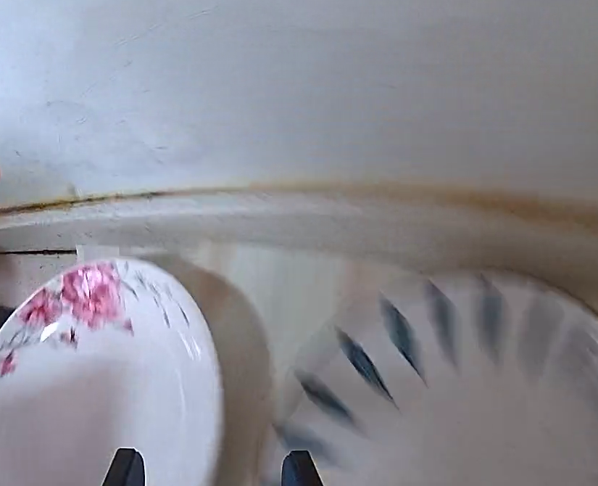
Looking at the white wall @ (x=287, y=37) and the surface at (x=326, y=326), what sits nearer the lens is the white wall @ (x=287, y=37).
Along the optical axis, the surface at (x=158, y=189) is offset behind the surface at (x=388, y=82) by 0.095 metres.
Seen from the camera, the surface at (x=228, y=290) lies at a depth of 0.250 metres.
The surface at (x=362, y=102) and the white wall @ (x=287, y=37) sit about 0.039 metres from each other.
